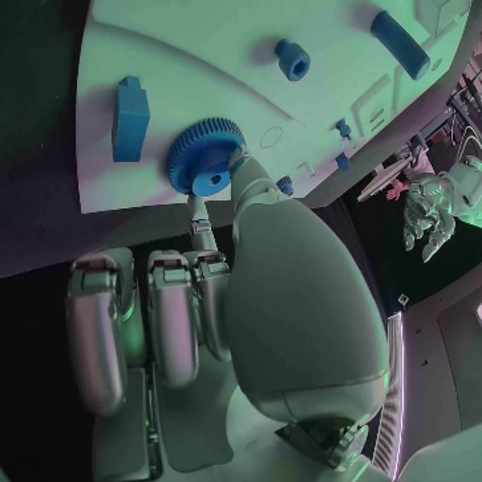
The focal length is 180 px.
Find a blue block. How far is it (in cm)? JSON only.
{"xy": [132, 117], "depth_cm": 5.4}
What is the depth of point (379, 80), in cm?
13.1
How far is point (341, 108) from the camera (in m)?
0.15
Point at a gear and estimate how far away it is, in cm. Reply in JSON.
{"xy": [206, 157], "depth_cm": 11.1}
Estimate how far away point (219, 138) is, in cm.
10.9
